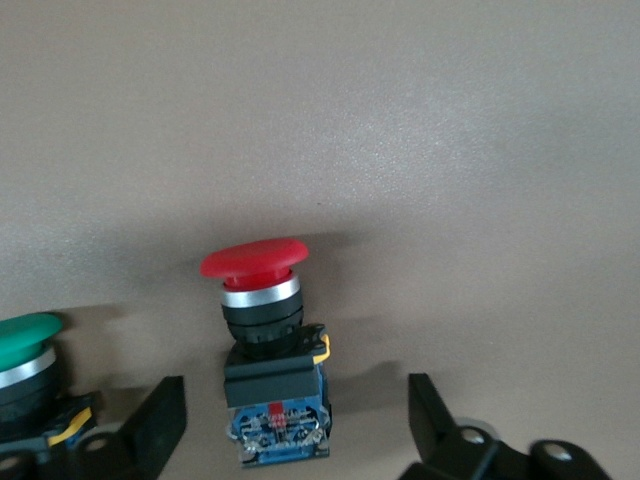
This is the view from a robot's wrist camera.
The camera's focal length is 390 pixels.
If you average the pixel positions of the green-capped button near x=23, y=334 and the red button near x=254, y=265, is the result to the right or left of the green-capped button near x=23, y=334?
right
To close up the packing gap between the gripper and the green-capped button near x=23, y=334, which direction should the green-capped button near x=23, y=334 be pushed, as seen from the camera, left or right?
right
